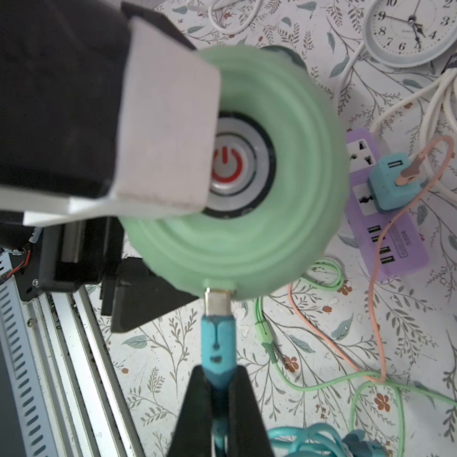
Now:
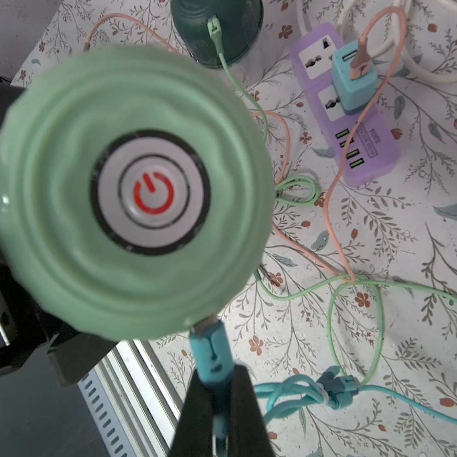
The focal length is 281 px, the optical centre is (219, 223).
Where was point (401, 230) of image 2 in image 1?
[423, 333]
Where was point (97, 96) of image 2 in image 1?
moved
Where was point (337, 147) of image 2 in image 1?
[368, 240]
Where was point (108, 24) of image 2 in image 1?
hidden
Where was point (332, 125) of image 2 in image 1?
[364, 218]
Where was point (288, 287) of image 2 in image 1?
[303, 376]
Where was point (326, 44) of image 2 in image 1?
[362, 146]
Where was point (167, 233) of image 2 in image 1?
moved
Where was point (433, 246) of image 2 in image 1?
[454, 355]
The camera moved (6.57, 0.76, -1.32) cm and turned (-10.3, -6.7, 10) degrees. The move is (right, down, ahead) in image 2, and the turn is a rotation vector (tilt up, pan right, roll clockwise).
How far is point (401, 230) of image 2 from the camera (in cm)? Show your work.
In image 1: (423, 333)
Lens distortion: small, but non-square pixels can throw off triangulation
Estimated depth ≈ 27.8 cm
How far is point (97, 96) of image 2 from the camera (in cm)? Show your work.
In image 1: it moved, so can't triangulate
Estimated depth ≈ 6.6 cm
